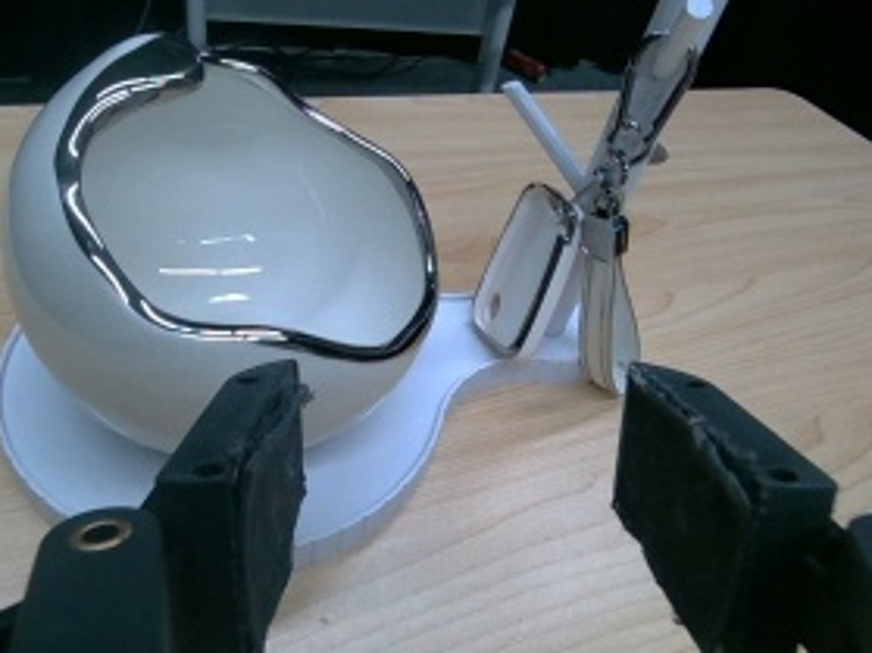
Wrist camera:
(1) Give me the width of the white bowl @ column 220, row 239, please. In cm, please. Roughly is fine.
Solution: 12 centimeters
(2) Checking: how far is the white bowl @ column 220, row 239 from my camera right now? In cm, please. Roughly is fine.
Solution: 26 centimeters
